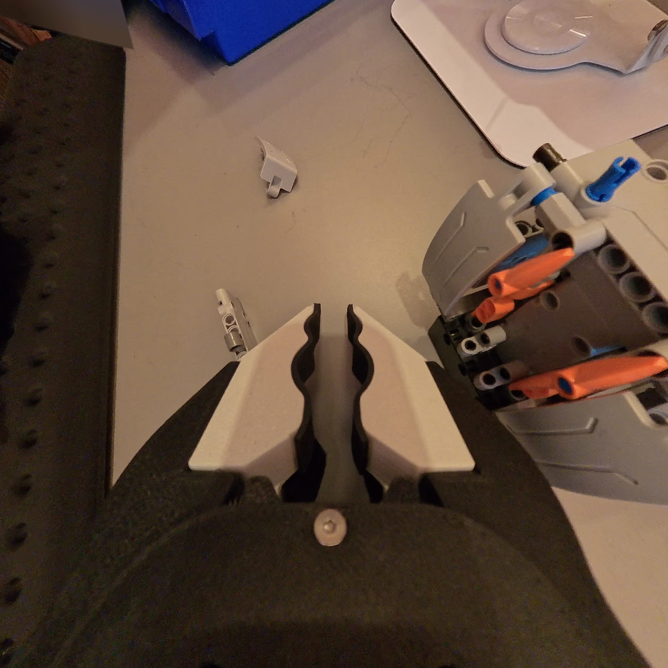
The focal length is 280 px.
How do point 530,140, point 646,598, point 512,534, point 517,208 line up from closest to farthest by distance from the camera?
1. point 512,534
2. point 517,208
3. point 646,598
4. point 530,140

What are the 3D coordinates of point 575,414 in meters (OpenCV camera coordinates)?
(0.063, 0.021, 0.073)

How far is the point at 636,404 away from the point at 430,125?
22.4 centimetres

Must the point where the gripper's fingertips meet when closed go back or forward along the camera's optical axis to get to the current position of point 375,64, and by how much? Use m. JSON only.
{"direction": "forward", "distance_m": 0.080}

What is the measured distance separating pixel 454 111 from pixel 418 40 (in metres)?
0.08

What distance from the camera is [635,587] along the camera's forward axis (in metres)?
0.12

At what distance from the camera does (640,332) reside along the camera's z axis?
0.222 feet

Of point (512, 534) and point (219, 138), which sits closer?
point (512, 534)

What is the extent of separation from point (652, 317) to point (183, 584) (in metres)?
0.11

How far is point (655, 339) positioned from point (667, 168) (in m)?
0.04

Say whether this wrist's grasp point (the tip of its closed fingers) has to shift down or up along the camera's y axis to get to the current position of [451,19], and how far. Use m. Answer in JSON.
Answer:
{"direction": "up", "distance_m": 0.248}

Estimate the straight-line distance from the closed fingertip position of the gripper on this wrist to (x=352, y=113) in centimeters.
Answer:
17.2

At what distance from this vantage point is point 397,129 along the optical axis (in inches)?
8.25

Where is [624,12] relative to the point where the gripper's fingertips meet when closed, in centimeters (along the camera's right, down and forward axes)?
(22.0, -22.9, 6.0)

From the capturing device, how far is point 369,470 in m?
0.07

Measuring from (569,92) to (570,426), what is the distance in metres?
0.25

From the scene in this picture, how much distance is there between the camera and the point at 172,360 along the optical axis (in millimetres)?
173

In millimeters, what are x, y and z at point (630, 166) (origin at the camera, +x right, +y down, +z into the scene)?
(66, -37, 62)

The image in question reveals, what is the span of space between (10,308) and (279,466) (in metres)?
0.22

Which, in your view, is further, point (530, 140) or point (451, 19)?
point (451, 19)

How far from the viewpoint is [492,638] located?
38 mm

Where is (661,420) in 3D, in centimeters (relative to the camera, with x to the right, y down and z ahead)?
(7.6, 2.0, 6.5)

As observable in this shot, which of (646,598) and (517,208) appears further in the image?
(646,598)

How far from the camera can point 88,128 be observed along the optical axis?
21.9cm

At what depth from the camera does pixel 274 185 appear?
196mm

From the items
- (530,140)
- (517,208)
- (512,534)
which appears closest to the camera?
(512,534)

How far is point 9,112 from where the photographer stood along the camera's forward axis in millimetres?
231
